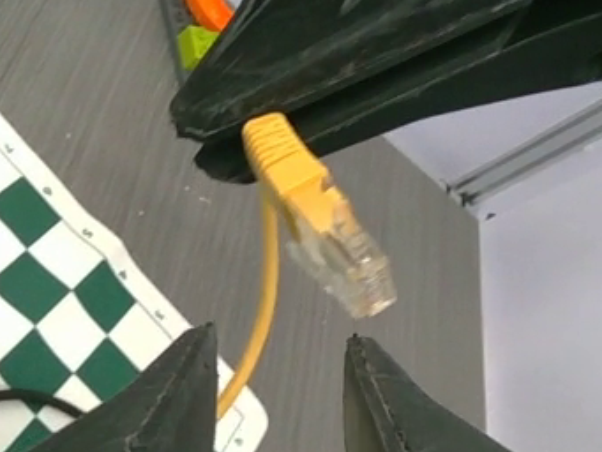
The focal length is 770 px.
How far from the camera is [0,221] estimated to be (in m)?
0.464

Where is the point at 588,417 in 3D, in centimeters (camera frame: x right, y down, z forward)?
(26.5, 17.7, 69.8)

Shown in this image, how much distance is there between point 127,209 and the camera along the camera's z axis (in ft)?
1.784

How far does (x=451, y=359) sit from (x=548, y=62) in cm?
64.1

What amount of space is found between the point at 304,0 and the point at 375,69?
0.022m

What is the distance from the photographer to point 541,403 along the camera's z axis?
0.743 meters

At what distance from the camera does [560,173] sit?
90.2cm

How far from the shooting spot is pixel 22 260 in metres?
0.463

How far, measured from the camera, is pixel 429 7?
0.137 metres

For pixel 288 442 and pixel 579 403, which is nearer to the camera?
pixel 288 442

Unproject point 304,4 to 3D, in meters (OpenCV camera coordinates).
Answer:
(0.001, -0.043, 0.151)

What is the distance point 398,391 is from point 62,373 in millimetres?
379

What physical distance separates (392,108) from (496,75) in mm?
22

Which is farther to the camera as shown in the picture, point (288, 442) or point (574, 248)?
point (574, 248)

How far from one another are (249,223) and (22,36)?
222 millimetres

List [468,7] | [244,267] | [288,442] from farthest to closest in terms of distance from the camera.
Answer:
1. [244,267]
2. [288,442]
3. [468,7]

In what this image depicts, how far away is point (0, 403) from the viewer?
41.3 centimetres

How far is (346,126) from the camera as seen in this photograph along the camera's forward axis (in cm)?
15.0

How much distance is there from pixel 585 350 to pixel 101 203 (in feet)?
1.594

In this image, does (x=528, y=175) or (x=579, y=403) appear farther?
(x=528, y=175)

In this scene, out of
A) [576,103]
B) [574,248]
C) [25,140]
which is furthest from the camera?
[576,103]

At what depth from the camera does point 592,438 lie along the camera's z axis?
0.684 meters

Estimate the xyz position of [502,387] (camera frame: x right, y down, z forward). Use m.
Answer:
(0.209, 0.168, 0.789)
